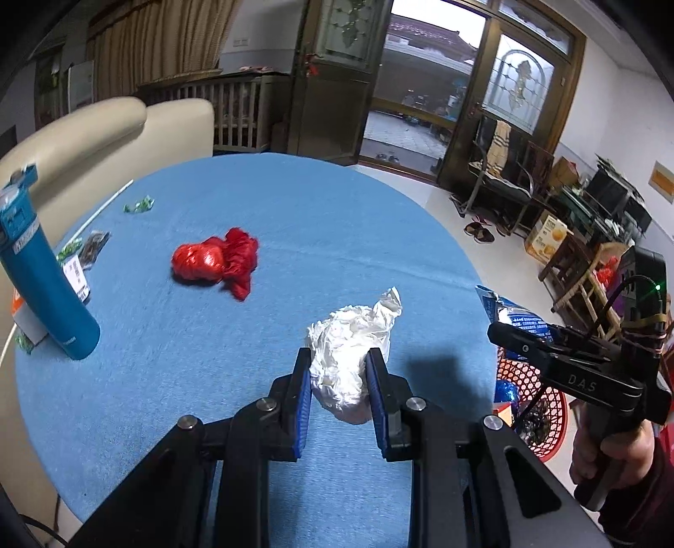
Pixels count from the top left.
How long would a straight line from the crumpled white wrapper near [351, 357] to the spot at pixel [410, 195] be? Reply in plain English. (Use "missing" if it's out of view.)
It's about 228.2 cm.
